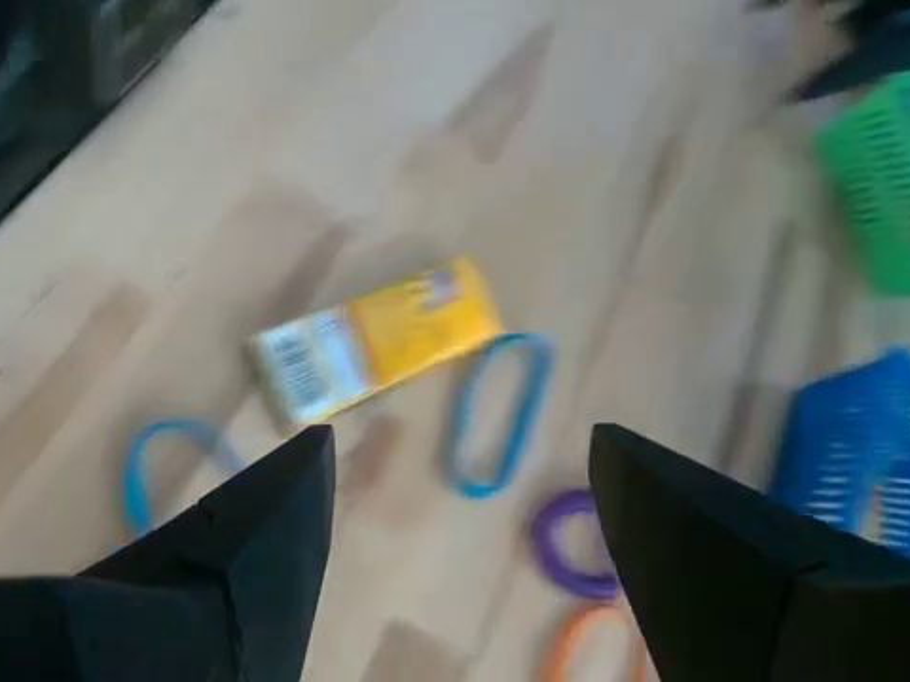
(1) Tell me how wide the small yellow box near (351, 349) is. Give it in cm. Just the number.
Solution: 3.4
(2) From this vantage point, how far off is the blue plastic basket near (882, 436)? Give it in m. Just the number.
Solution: 0.289
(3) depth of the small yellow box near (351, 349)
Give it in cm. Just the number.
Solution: 22.2
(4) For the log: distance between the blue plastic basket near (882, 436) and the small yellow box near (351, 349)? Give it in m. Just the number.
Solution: 0.257
